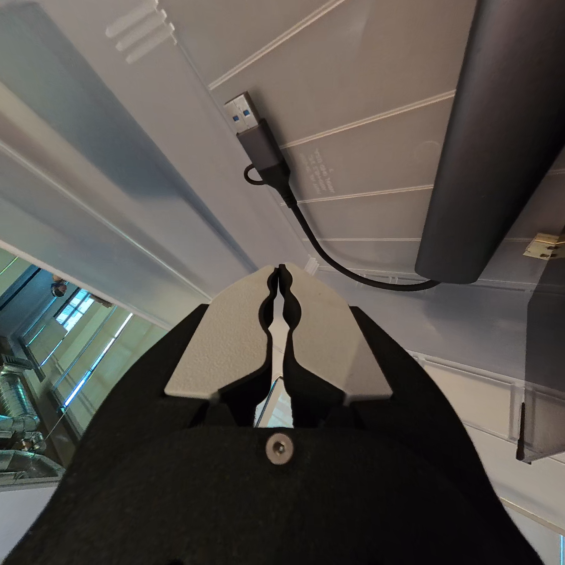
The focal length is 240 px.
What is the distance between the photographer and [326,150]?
4.34 inches

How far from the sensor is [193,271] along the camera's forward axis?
412mm

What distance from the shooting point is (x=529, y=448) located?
0.095m

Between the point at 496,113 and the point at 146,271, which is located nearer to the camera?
the point at 496,113

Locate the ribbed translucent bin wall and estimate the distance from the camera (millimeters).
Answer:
(351, 101), 89 millimeters

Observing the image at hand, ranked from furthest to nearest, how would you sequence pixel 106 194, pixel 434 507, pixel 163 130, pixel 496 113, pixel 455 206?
1. pixel 106 194
2. pixel 163 130
3. pixel 455 206
4. pixel 496 113
5. pixel 434 507

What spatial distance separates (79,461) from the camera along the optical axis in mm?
50

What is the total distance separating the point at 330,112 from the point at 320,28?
25 mm

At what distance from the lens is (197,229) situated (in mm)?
254

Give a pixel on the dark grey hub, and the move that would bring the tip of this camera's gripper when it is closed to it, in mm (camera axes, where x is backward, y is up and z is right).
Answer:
[495,146], offset (74, 32, 64)

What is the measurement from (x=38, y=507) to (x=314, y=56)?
3.470 meters

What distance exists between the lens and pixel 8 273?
4649 millimetres

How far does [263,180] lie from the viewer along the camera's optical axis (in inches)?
5.11

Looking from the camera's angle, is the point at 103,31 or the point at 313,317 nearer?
the point at 313,317

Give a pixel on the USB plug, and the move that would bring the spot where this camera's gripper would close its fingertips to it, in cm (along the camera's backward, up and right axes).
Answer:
(255, 134), offset (3.5, 5.9, -1.1)

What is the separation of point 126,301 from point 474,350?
0.175 m

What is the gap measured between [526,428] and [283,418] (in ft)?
9.164

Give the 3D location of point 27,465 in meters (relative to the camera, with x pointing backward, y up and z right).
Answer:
(-2.522, -1.949, -2.716)

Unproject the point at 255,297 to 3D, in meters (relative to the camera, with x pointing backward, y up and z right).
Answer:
(-0.100, -0.006, -0.011)

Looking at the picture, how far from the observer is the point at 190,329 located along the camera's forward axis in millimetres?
83
